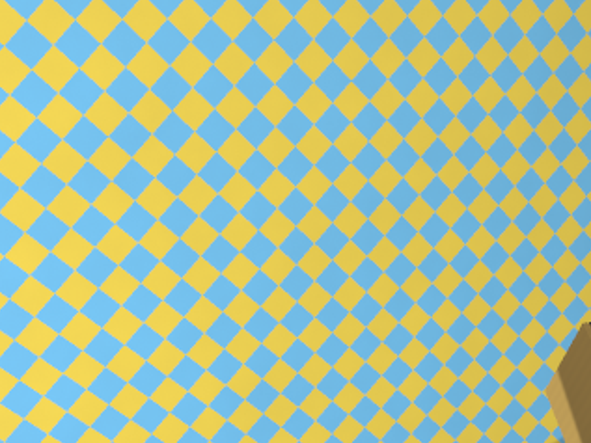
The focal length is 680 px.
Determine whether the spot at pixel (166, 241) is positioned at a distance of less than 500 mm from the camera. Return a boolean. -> true
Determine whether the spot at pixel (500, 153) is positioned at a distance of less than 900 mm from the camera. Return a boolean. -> true
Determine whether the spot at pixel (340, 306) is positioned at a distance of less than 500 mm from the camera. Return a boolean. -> true
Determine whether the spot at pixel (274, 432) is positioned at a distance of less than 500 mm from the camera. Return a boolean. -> true
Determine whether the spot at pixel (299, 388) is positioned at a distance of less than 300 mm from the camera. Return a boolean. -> false
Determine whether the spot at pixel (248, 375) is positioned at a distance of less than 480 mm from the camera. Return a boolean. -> true
